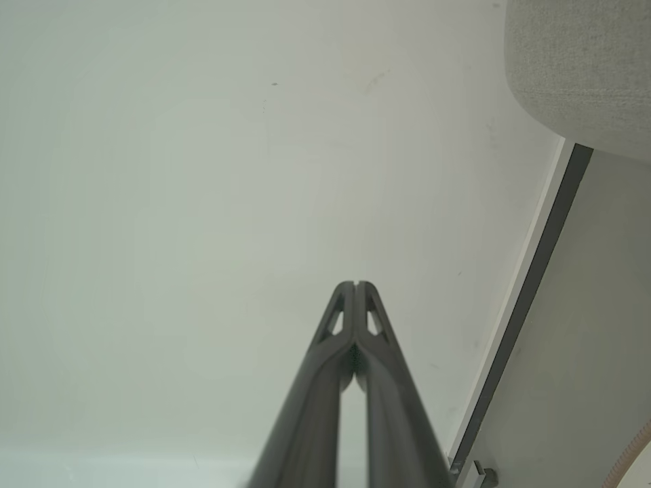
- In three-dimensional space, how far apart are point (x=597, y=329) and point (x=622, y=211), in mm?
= 216
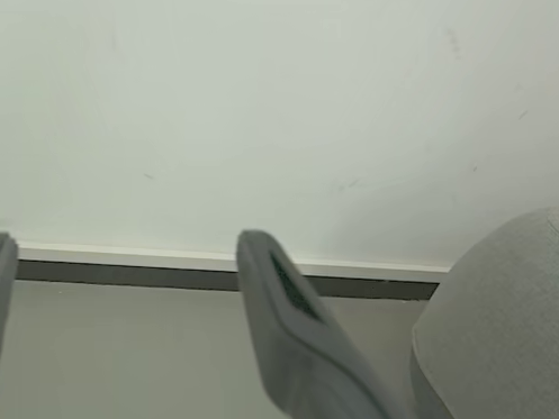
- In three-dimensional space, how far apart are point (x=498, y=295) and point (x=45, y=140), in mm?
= 545
